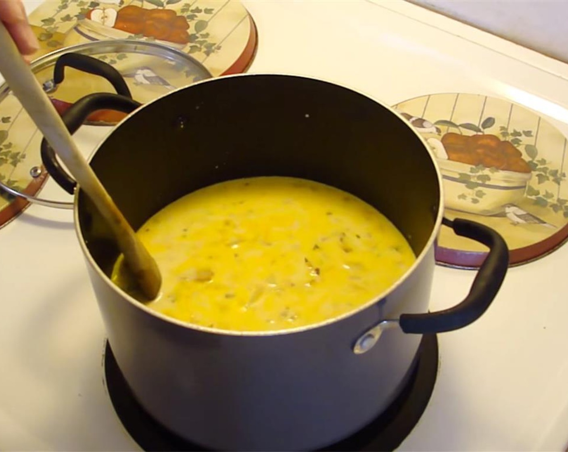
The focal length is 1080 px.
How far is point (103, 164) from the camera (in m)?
0.848
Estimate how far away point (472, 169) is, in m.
0.993
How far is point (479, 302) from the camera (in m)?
0.722
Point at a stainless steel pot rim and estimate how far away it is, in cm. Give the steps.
Pixel: (278, 331)
Endpoints: (84, 252), (442, 195)
Apparent span = √((442 − 84)² + (252 − 195)²) = 363 px
True span ≈ 23.8 cm
Depth = focal length × true span ÷ apparent span = 1080 × 23.8 ÷ 363 = 70.8 cm
